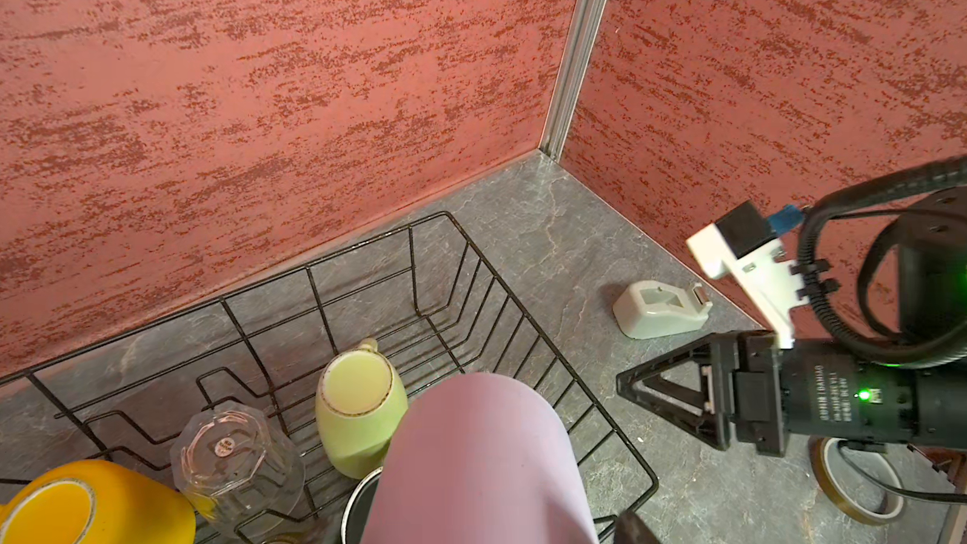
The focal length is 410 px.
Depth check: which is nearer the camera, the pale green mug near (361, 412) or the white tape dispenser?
the pale green mug
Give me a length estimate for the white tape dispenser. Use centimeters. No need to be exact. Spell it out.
thirteen centimetres
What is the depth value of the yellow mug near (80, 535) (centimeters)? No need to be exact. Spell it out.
twenty-five centimetres
